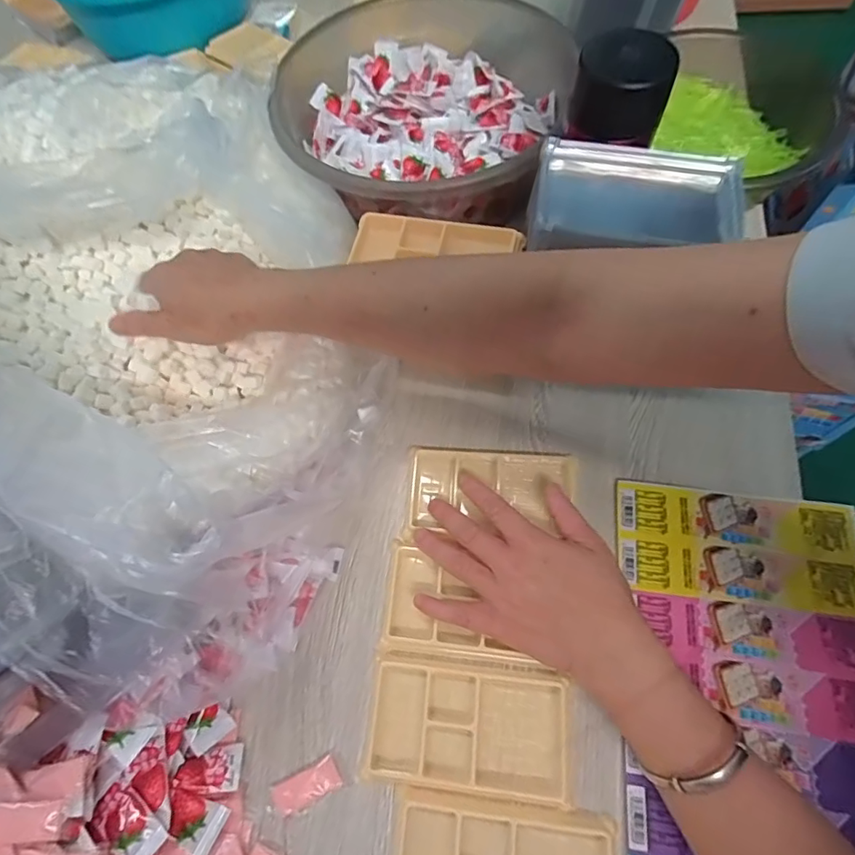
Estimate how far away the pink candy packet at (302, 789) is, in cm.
32.9
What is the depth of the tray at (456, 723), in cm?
33.9
